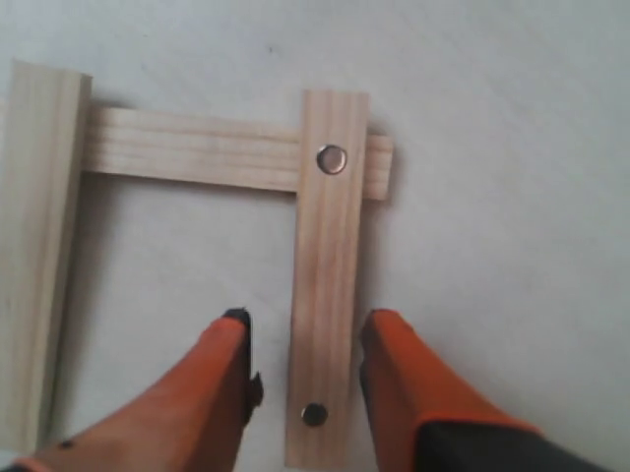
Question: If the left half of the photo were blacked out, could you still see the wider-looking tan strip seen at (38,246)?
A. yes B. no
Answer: B

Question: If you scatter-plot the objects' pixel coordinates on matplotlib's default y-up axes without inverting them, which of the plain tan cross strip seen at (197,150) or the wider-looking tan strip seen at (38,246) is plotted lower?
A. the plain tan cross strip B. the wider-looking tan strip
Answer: A

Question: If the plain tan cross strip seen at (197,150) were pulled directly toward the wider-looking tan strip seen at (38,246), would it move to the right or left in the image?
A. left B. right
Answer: A

